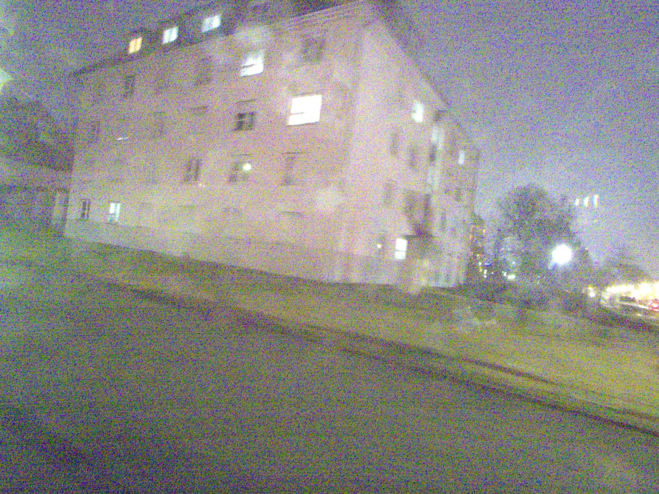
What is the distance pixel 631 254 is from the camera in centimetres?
3314

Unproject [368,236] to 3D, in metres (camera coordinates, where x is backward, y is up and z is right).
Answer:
(-20.41, 0.52, 1.93)

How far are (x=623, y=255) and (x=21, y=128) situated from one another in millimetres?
59222

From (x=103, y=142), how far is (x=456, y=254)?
2789 centimetres

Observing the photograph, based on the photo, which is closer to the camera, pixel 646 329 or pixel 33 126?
pixel 646 329

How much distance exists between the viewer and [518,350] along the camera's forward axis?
25.3 feet

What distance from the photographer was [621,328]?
732 inches

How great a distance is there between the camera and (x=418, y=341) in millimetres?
7278

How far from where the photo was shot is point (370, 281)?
21007mm

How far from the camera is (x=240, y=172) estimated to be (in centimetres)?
2098

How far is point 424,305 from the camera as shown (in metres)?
13.7

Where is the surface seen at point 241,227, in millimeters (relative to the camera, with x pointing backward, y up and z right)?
(-20574, 930, -4464)

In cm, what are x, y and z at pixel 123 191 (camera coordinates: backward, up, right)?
(-2636, 348, -1341)

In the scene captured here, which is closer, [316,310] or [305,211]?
[316,310]

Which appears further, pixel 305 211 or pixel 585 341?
pixel 305 211

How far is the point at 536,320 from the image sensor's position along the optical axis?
1509 centimetres

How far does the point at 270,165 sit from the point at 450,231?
17588mm

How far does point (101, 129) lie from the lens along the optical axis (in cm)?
2845

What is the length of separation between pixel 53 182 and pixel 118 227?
2525 centimetres

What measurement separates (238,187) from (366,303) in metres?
11.2

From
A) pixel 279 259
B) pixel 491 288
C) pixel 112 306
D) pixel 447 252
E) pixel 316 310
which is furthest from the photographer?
pixel 447 252

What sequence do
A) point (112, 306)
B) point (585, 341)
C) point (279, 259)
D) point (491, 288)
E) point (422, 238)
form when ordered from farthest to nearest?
point (491, 288), point (279, 259), point (422, 238), point (585, 341), point (112, 306)

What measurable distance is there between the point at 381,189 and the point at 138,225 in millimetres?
15332
